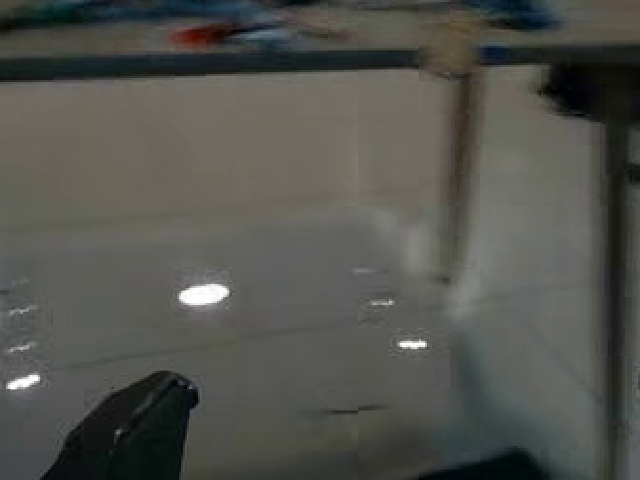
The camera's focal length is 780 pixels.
What's farther from the viewpoint: the surface at [147, 427] or the surface at [553, 25]? -> The surface at [553, 25]
Depth of the surface at [602, 395] from the viewer? Roughly is fine. -> About 42 inches
From the camera's point of view, is the surface at [616, 469] or the surface at [140, 471] farther away? -> The surface at [616, 469]
how far away is the surface at [616, 311] from the camera in this shot
Roughly is fine. -> About 39 inches
